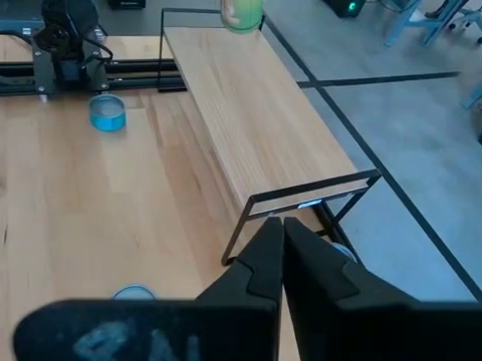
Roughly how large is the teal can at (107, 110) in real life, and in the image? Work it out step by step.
Real size ~ 7.1 cm
Edge pixels: (107, 94), (107, 131)
Size in the image = 131 - 94 = 37 px
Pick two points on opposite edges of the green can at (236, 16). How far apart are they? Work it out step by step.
Real size ~ 7.0 cm
Edge pixels: (221, 16), (261, 16)
Size in the image = 261 - 221 = 40 px
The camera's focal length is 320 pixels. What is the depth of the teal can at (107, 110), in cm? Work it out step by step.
Depth = focal length * real size / size in the image = 320 * 7.1 / 37 = 61.4 cm
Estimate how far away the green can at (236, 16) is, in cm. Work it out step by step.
Depth = focal length * real size / size in the image = 320 * 7.0 / 40 = 56.0 cm
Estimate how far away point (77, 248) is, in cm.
45.8
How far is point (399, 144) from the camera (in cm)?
228.9
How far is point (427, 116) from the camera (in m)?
2.613
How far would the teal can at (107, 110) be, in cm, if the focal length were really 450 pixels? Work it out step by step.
Depth = focal length * real size / size in the image = 450 * 7.1 / 37 = 86.4 cm
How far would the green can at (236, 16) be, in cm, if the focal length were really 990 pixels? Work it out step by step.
Depth = focal length * real size / size in the image = 990 * 7.0 / 40 = 173.2 cm
